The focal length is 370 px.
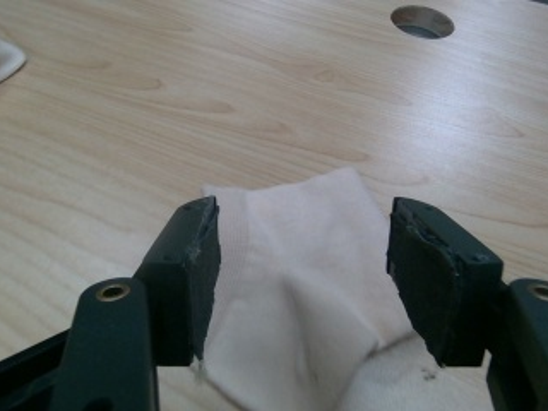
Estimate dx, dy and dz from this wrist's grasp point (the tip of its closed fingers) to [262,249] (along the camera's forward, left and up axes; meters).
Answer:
(0.054, 0.014, -0.011)

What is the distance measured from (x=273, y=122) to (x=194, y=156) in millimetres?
50

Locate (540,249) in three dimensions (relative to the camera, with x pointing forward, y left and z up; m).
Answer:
(0.172, -0.124, -0.020)

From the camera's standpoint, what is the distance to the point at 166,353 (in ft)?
0.247

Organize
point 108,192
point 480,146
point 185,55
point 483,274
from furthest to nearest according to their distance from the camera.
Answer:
point 185,55 > point 480,146 > point 108,192 > point 483,274

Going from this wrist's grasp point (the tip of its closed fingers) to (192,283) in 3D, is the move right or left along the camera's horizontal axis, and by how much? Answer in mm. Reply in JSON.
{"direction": "left", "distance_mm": 25}

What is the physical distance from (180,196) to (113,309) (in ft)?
0.398

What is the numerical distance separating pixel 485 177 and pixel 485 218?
0.028 m

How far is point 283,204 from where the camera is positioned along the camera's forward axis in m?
0.181

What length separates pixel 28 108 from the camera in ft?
0.699

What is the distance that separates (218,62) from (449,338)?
0.223 metres

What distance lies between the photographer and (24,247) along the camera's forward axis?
162mm

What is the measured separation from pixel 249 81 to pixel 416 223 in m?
0.175

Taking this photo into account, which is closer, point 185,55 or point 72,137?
point 72,137

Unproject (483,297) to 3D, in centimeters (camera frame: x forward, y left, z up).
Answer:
(7.1, -4.0, -1.8)

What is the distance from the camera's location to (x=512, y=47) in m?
0.271

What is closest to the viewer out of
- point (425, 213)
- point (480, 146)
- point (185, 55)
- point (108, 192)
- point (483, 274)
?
point (483, 274)

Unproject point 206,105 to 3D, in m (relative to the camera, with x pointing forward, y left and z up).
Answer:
(0.221, 0.040, 0.060)

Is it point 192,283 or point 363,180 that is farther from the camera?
point 363,180

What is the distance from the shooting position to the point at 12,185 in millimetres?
181

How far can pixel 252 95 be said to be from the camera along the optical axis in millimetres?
228

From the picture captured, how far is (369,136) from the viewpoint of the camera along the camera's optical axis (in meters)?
0.211

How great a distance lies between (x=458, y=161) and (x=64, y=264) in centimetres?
20.1

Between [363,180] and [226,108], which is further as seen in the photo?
[226,108]

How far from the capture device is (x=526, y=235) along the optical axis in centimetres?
17.6

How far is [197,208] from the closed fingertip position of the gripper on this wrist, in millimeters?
34

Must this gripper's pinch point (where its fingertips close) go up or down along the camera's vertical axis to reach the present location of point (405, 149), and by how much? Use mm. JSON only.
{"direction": "up", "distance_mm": 39}
